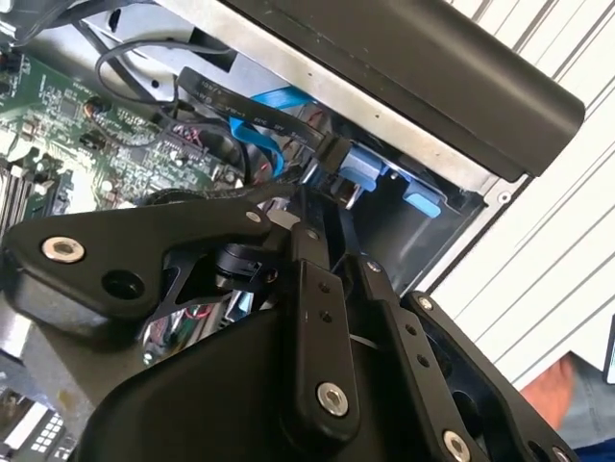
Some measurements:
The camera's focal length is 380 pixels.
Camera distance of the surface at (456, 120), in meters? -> 0.138m
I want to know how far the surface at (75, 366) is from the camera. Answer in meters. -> 0.063m
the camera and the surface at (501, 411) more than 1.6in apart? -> yes
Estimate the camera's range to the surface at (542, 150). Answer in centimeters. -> 14.1cm
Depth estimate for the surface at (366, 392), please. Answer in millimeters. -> 79mm
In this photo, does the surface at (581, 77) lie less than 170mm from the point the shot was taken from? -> no
